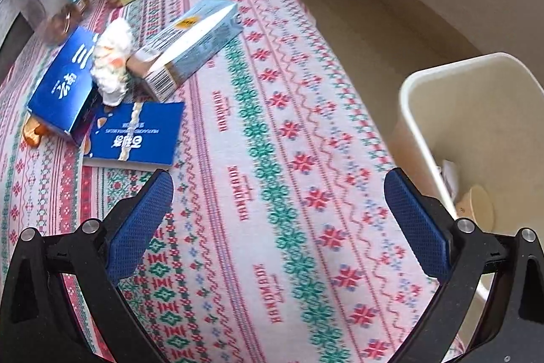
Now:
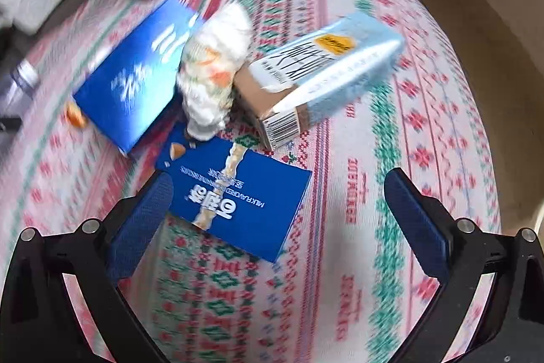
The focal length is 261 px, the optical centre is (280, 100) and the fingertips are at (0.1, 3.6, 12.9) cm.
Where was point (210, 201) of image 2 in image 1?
[126, 142]
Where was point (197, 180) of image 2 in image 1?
[117, 133]
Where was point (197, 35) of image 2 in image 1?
[98, 42]
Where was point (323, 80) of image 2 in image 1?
[179, 45]
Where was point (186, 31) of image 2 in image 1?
[92, 45]
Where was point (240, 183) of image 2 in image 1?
[142, 123]
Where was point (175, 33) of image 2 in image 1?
[86, 48]
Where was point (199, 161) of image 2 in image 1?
[116, 122]
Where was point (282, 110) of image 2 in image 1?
[155, 69]
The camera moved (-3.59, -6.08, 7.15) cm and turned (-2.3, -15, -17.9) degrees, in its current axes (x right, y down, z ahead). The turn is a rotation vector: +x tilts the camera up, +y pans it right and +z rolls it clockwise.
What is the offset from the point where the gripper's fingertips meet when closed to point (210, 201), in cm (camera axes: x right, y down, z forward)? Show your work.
Match in image 1: (126, 142)
Lens distortion: too large to triangulate
Estimated depth: about 13.0 cm
Right of the camera: about -3.8 cm
Down from the camera: about 5.5 cm
From the fingertips = (right, down, depth) - fingertips = (-3.8, 5.5, 13.0) - (0.1, 3.6, 12.9) = (-3.9, 1.9, 0.1) cm
If I closed now, would that point be between the fingertips? maybe
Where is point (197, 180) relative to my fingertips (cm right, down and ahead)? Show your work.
Match in image 1: (117, 133)
Lens distortion: too large to triangulate
Estimated depth: about 13.8 cm
Right of the camera: about -4.7 cm
Down from the camera: about 4.5 cm
From the fingertips = (right, down, depth) - fingertips = (-4.7, 4.5, 13.8) - (0.1, 3.6, 12.9) = (-4.8, 0.9, 0.9) cm
If I closed now, would that point be between the fingertips? maybe
